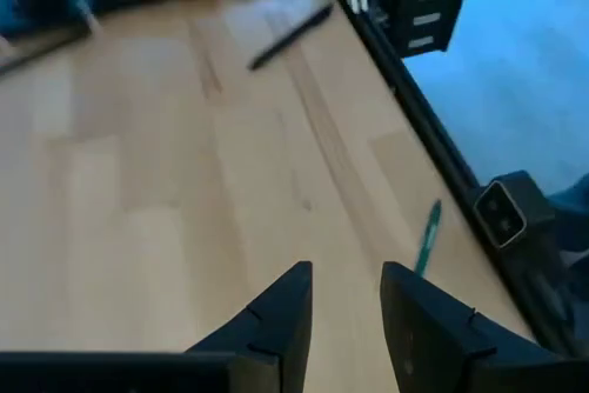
Question: Is it accurate to tell a viewer of this photo that the black pen near (319, 17) sits on the right side of the pencil near (434, 218)?
Answer: no

Question: Which direction, left or right as seen by the camera, moves the black pen near (319, 17) horizontally farther from the pencil near (434, 218)?
Answer: left

Question: Measuring distance in pixels from the image's bottom edge, which of the black pen near (319, 17) or the pencil near (434, 218) is closer?
Answer: the pencil

